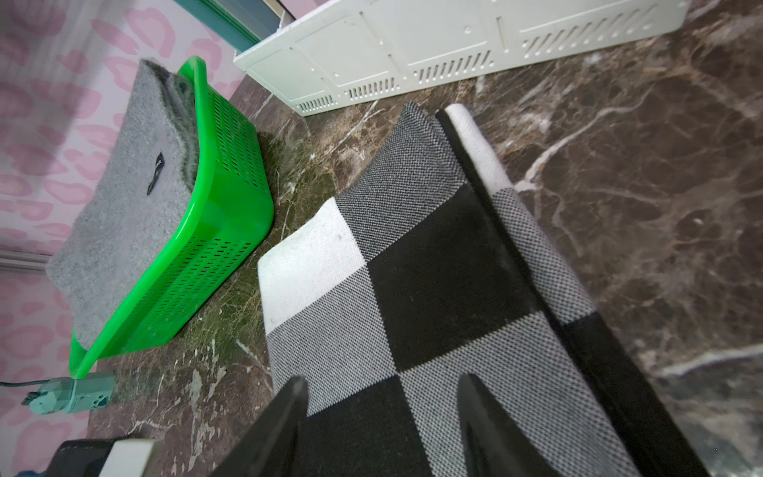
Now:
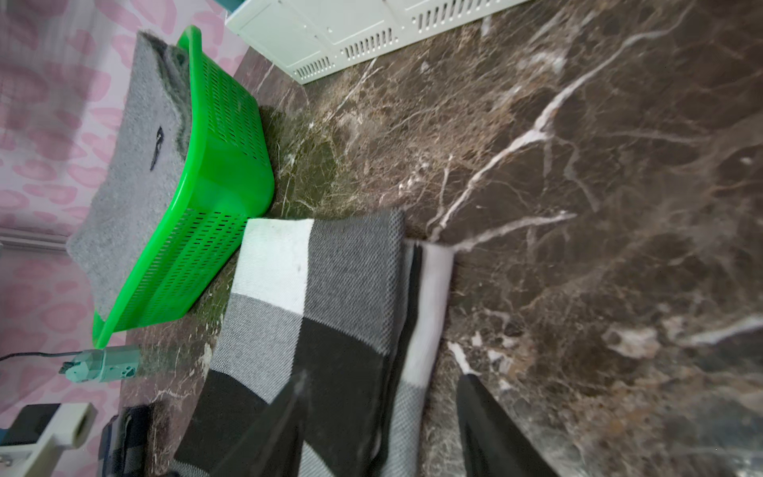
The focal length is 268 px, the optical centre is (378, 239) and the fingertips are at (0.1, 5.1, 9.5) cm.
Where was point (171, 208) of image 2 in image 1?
[175, 237]
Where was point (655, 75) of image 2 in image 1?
[624, 144]
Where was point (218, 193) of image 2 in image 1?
[220, 221]
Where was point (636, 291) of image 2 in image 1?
[616, 328]
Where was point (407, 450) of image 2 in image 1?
out of view
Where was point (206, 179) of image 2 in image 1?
[210, 208]
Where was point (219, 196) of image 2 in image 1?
[220, 224]
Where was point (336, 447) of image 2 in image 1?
out of view
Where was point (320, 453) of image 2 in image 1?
out of view
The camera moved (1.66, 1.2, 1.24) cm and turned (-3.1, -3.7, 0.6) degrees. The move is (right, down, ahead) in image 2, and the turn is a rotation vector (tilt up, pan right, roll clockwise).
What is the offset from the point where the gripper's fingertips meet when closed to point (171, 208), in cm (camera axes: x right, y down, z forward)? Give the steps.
In image 1: (175, 237)
Lens distortion: small
Corrected for the turn = (175, 237) rotated by (3.1, 3.7, -0.6) degrees = (201, 225)
Shift in x = 201 - 171 = 30 px
Pixels from centre = 201 - 378 = -177 px
Depth = (focal length * move right - pixels from centre * move ahead) / shift = (268 * 1.66 - (-177) * 1.24) / 30 = (444.88 - (-219.48)) / 30 = 664.36 / 30 = 22.1 cm
Right of the camera: about -17.1 cm
Down from the camera: about -2.4 cm
Offset = (right, down, depth) - fingertips = (-17.1, -2.4, 22.1) - (0.1, 5.1, 9.5) = (-17.2, -7.5, 12.6) cm
If I closed now, would that point be between the fingertips? no
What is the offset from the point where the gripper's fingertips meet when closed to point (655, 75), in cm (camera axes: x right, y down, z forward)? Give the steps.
In image 1: (624, 144)
Lens distortion: small
Corrected for the turn = (624, 144) rotated by (3.1, 3.7, -0.6) degrees = (663, 117)
Shift in y = 117 - 75 = 42 px
Pixels from centre = 117 - 239 = -122 px
Depth = (focal length * move down - pixels from centre * move ahead) / shift = (268 * 1.2 - (-122) * 1.24) / 42 = (321.6 - (-151.28)) / 42 = 472.88 / 42 = 11.3 cm
Right of the camera: about 11.8 cm
Down from the camera: about -6.5 cm
Offset = (right, down, depth) - fingertips = (11.8, -6.5, 11.3) - (0.1, 5.1, 9.5) = (11.7, -11.6, 1.8) cm
If I closed now, would that point be between the fingertips? no
